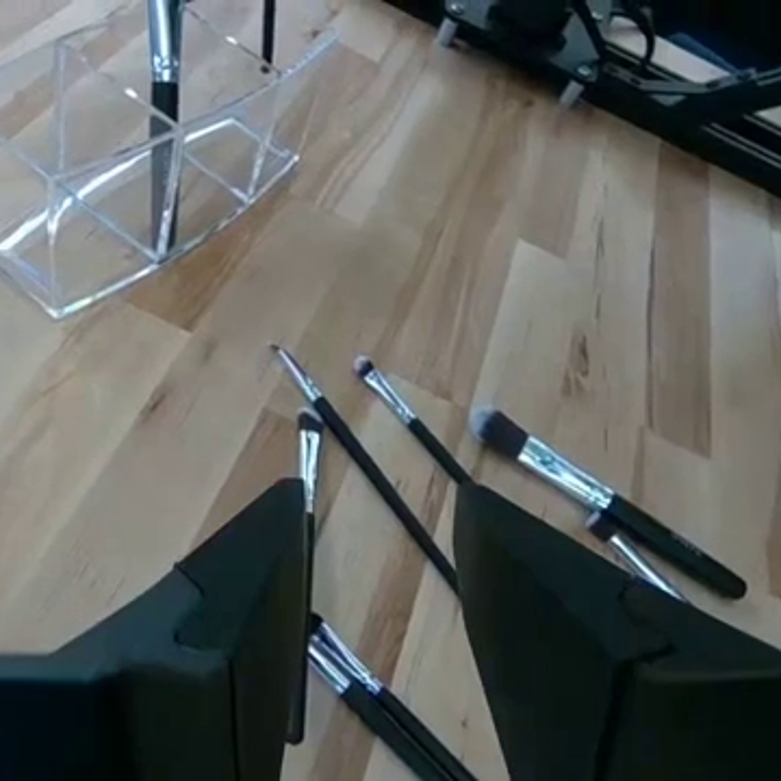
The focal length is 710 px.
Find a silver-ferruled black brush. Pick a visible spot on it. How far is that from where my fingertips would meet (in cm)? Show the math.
Where the fingertips would meet: at (395, 520), depth ≈ 11.0 cm
Silver-ferruled black brush: at (495, 430), depth ≈ 32.5 cm
Forward = object depth − fingertip depth = 32.5 − 11.0 = 21.5 cm
Right of the fingertips ≈ 6.6 cm
Down from the fingertips ≈ -0.4 cm
Total distance = √(forward² + right² + down²) = √(21.5² + 6.6² + (-0.4)²) = 22.5 cm
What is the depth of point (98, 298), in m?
0.312
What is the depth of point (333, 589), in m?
0.268
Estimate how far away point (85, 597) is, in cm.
24.1
